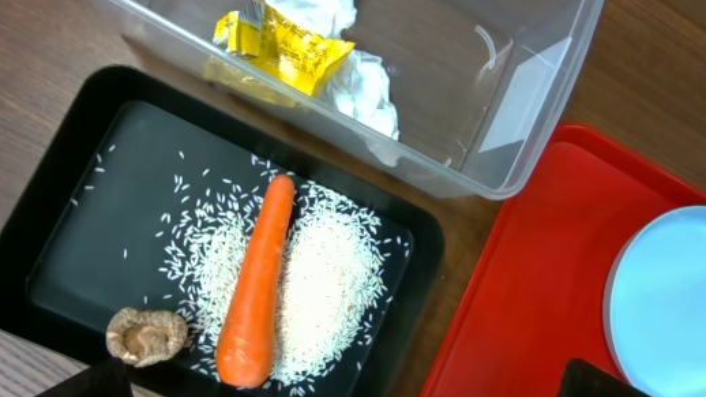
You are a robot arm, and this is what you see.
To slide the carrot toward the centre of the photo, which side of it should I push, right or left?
left
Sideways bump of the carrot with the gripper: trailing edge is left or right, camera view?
right
